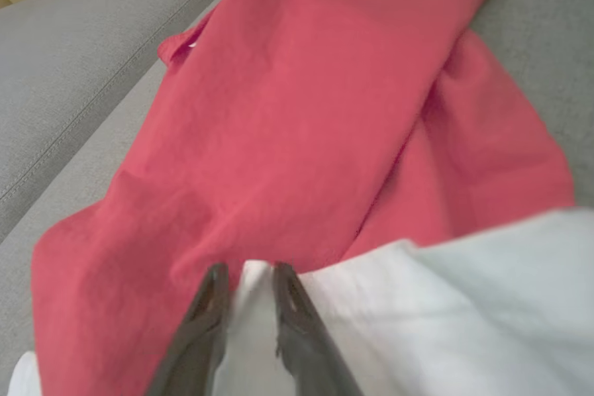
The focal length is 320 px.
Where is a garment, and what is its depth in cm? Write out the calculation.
Position in the image: (342, 135)
Opposite edges: (33, 304), (487, 50)
Span in the image = √((487 - 33)² + (304 - 50)²) = 520 px
Real span ≈ 17.2 cm
Depth = focal length · real span / span in the image = 320 · 17.2 / 520 = 10.6 cm
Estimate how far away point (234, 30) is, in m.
0.143
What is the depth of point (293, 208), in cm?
10.2
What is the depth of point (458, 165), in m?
0.101
